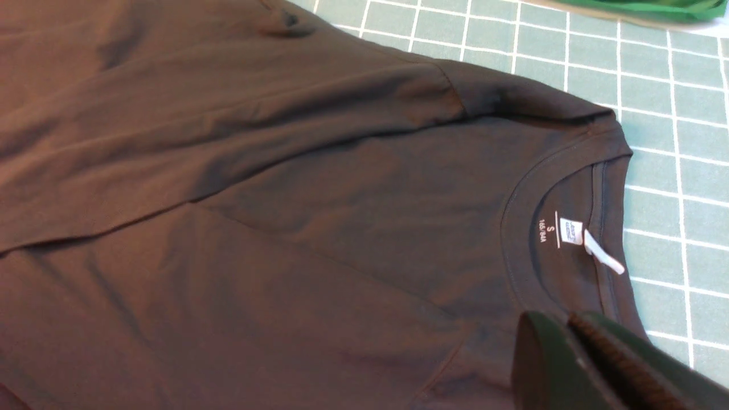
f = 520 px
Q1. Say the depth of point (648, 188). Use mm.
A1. Looks like 437 mm.

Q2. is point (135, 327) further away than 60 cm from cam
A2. no

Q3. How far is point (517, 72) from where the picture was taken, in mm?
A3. I'd say 486 mm.

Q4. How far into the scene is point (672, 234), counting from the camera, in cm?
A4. I'd estimate 41.8 cm.

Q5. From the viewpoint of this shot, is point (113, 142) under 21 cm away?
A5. no

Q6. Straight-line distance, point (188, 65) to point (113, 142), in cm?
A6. My estimate is 9.6 cm.

